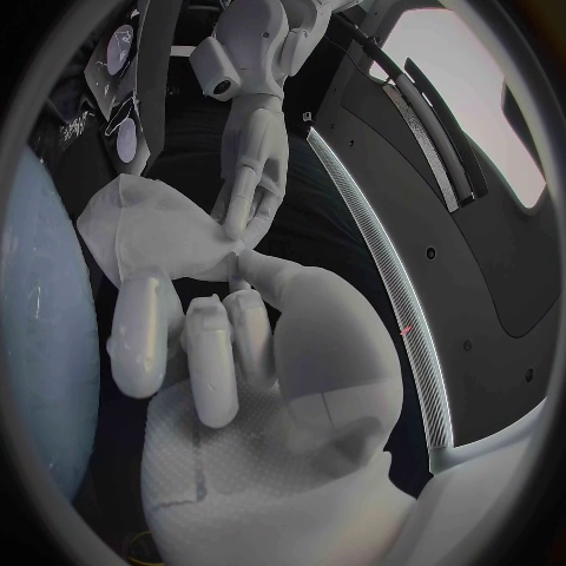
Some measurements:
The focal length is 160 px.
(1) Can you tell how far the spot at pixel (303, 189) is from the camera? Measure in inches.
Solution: 49.9 inches
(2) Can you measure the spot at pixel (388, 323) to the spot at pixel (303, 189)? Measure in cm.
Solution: 113.5 centimeters
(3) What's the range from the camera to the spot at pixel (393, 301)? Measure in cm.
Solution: 114.3 centimeters
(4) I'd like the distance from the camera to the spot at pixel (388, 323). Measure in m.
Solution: 1.063 meters
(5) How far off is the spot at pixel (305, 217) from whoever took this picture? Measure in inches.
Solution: 43.2 inches
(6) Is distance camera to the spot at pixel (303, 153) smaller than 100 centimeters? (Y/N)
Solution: N
